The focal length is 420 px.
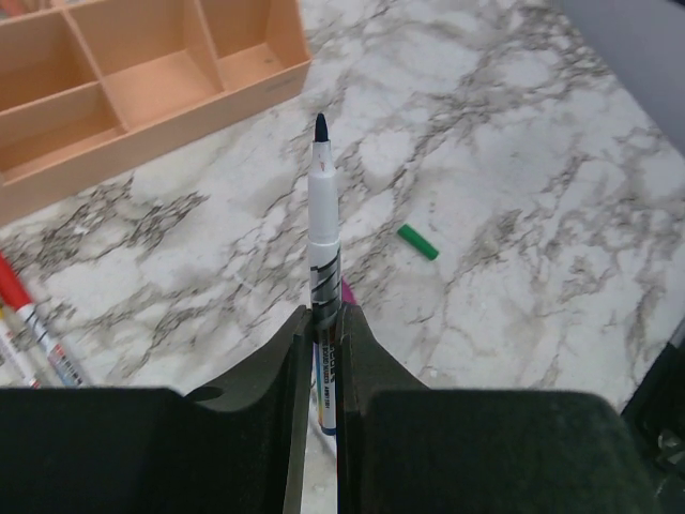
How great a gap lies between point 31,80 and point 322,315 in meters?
0.27

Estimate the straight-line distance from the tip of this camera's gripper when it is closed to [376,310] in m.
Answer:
0.20

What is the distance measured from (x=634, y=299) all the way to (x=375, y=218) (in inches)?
11.84

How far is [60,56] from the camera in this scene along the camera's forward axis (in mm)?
268

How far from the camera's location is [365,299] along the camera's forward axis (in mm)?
347

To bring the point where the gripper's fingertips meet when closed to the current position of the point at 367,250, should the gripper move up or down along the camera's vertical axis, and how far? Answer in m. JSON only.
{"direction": "up", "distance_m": 0.029}

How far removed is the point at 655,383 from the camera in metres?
0.42

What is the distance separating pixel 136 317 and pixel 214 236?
0.08 meters

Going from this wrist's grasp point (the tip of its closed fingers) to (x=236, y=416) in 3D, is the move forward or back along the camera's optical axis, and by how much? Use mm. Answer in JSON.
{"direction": "back", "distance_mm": 105}

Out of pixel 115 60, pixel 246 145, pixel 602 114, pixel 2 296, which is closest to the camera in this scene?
pixel 2 296

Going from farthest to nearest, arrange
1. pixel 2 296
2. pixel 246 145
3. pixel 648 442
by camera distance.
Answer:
pixel 648 442
pixel 246 145
pixel 2 296

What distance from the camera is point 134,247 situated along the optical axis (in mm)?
303

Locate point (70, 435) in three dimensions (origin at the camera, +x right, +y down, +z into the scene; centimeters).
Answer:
(-2.1, 1.3, 3.2)

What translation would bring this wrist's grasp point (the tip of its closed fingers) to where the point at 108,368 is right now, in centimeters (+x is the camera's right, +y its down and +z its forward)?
(-15.0, 5.2, 12.6)

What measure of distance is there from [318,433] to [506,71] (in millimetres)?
451

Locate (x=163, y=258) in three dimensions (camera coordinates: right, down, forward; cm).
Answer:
(-13.4, -0.3, 30.7)

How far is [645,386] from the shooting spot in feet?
1.35

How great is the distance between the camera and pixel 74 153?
27.0 centimetres

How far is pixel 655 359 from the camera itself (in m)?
0.43

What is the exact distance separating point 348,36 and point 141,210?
10.84 inches

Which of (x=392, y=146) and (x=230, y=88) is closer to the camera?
(x=230, y=88)

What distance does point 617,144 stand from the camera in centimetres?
51.6

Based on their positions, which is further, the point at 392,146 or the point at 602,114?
the point at 602,114

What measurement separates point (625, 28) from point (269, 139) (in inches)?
20.44

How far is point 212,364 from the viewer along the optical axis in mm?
296

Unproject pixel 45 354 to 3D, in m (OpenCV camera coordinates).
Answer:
(-0.193, 0.059, 0.265)

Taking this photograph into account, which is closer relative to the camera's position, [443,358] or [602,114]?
[443,358]
